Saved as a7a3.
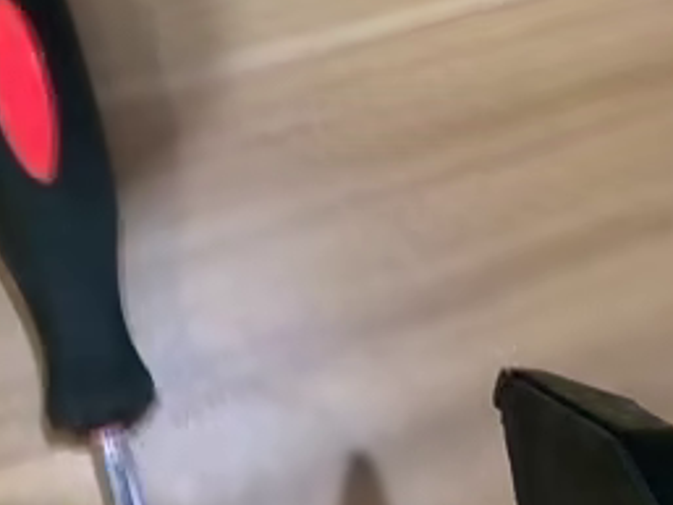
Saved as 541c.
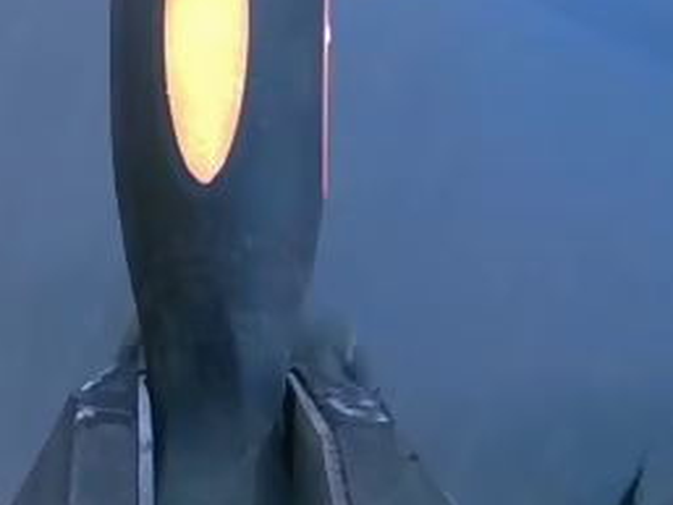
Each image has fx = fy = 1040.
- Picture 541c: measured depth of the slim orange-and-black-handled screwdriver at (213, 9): 11.8 cm
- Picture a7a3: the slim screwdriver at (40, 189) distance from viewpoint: 15.9 cm
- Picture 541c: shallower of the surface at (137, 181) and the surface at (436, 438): The surface at (137, 181)
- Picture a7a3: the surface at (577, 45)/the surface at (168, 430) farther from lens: The surface at (577, 45)
